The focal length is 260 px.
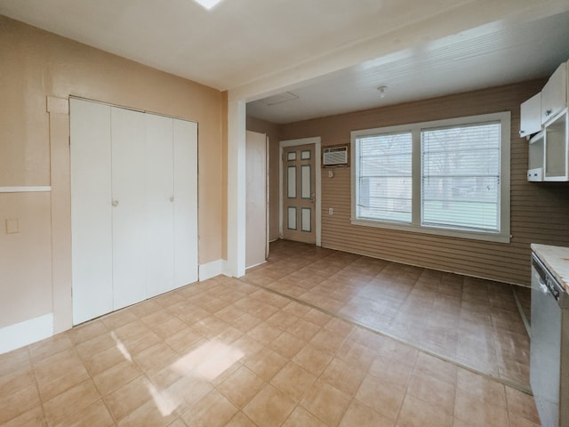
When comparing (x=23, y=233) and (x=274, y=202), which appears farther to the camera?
(x=274, y=202)

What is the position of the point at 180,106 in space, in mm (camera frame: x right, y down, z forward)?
(-1320, -1366, 3256)

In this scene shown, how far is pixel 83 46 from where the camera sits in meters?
2.44

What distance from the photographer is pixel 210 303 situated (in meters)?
2.95

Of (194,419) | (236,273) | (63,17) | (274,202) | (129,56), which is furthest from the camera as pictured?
(274,202)

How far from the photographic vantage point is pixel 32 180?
2207 mm

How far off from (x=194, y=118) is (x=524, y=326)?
433 centimetres

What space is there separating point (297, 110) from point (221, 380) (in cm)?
438

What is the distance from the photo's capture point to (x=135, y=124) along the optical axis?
112 inches

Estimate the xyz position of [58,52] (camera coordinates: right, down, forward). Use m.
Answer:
(-2.04, -1.45, 2.30)

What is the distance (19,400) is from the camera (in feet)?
5.32

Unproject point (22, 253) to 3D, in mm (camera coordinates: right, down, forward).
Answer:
(-2228, 337, 2174)

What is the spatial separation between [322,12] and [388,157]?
9.88 feet

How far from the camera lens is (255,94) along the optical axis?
332 cm

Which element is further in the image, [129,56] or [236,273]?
[236,273]

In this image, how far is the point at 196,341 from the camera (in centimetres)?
225

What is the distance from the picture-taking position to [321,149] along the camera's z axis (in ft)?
17.5

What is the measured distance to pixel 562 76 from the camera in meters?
1.93

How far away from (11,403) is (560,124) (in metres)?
4.56

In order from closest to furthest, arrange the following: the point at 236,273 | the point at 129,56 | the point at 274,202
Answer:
the point at 129,56 < the point at 236,273 < the point at 274,202

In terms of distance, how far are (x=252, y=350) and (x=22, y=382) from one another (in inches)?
62.7

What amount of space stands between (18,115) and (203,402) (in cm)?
267

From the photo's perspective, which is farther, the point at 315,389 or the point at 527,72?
the point at 527,72
